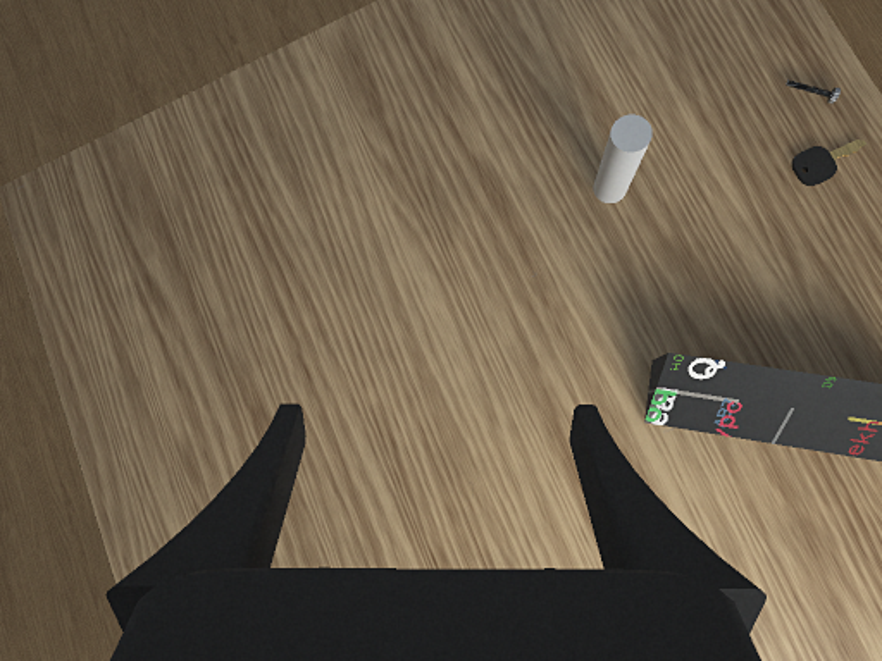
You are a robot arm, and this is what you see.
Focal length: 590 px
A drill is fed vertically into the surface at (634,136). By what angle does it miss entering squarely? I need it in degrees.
0 deg.
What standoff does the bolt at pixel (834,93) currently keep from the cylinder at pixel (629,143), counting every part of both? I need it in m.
0.12 m.
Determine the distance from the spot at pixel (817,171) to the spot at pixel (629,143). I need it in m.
0.15 m.
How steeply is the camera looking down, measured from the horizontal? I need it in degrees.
79 deg.
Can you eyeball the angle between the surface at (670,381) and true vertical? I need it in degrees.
43 deg.
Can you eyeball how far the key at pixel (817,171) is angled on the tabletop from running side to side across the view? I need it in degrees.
24 deg.
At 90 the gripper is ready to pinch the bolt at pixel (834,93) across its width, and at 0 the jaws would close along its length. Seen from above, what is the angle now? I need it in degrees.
22 deg.
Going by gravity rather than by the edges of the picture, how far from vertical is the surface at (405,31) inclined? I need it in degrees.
90 deg.
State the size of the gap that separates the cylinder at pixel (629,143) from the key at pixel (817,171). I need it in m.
0.10 m.
